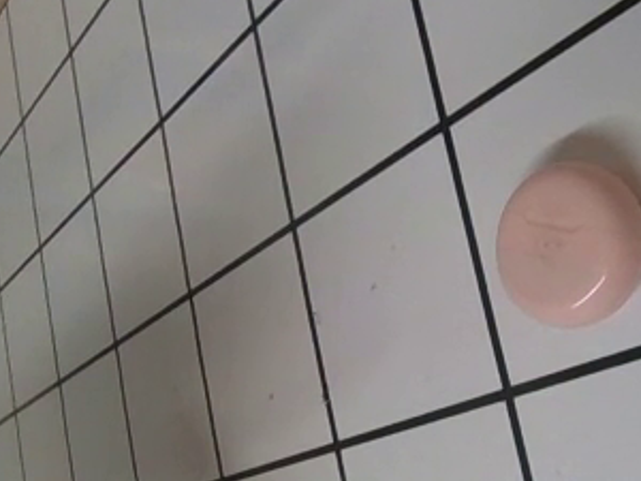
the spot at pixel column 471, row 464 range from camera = 29 centimeters
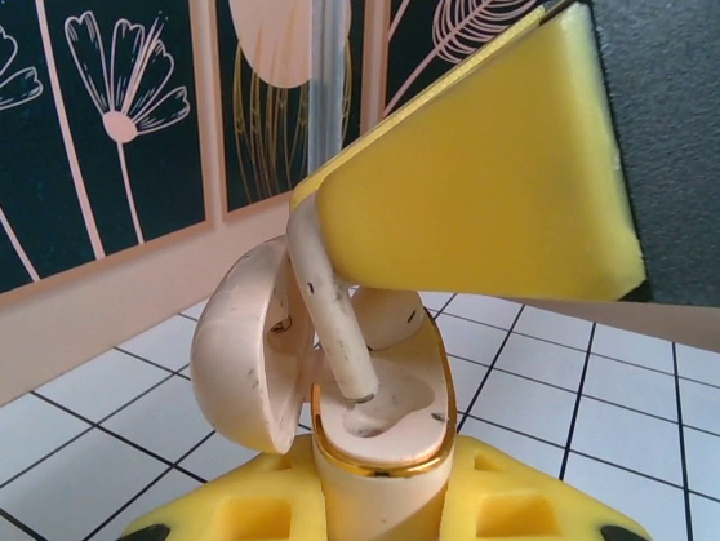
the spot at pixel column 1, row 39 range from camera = 43 centimeters
